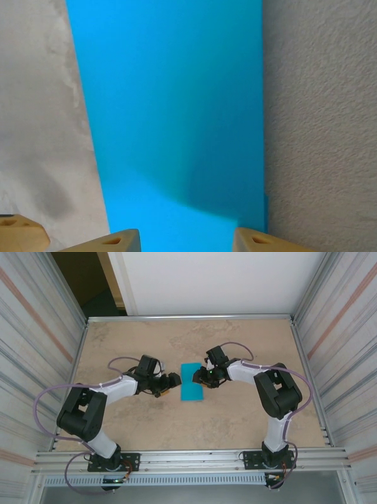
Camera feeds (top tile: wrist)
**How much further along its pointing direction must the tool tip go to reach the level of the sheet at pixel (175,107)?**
3.1 centimeters

